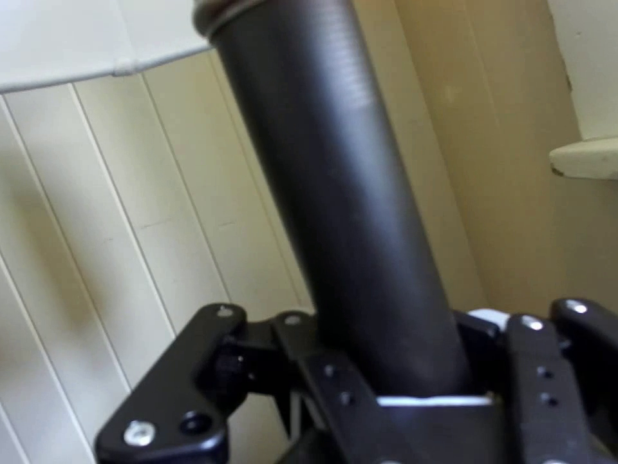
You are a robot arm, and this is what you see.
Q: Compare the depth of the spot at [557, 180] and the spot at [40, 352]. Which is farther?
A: The spot at [40, 352]
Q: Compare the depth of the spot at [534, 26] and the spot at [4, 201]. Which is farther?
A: The spot at [4, 201]
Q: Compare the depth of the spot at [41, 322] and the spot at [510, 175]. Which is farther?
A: The spot at [41, 322]
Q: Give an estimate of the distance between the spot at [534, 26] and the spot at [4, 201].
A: 56.7 cm
